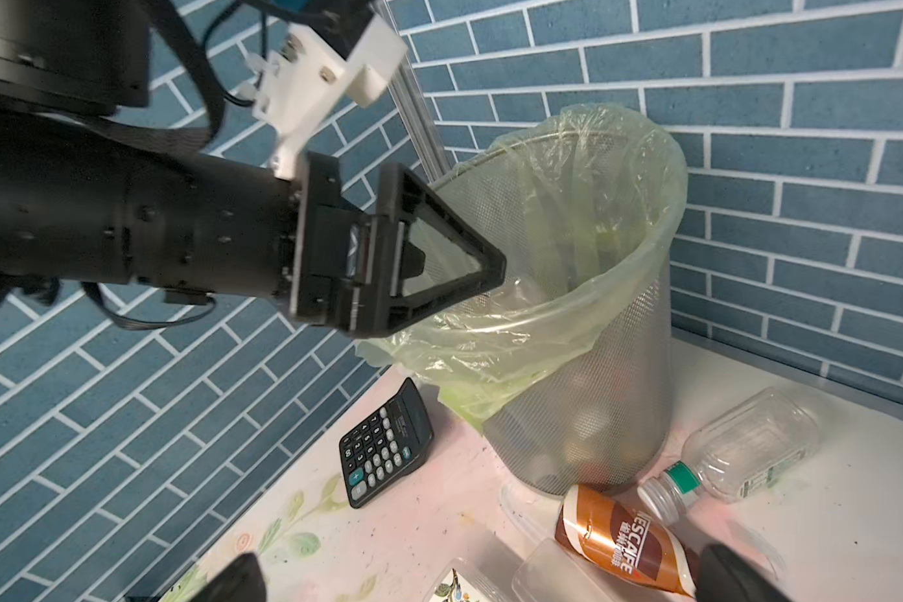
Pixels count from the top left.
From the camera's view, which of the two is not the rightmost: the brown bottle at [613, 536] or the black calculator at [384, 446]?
the black calculator
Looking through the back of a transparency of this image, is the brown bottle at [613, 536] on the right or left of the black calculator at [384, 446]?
left
